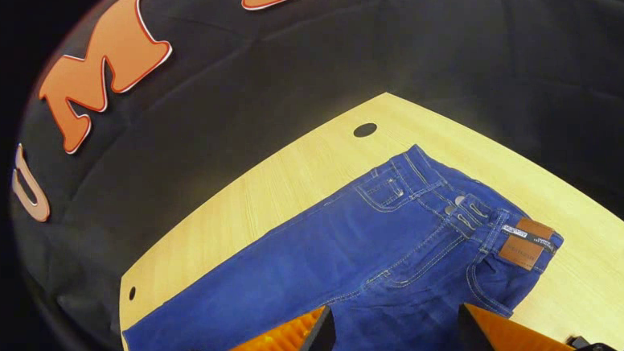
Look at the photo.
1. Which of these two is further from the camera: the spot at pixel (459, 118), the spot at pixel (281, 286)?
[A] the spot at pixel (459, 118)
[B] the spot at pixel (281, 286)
A
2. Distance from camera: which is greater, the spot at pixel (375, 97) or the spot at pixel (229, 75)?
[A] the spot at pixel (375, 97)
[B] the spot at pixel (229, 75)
A
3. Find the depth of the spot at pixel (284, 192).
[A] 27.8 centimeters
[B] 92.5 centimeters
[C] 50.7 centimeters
C
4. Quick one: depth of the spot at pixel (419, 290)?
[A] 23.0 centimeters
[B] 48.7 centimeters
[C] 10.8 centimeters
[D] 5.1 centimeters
A
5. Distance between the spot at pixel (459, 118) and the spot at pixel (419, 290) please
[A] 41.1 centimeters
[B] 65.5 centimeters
B
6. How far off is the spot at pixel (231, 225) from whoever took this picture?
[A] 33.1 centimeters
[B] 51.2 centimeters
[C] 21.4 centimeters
B
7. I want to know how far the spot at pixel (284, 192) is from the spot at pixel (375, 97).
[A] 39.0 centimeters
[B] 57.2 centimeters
A
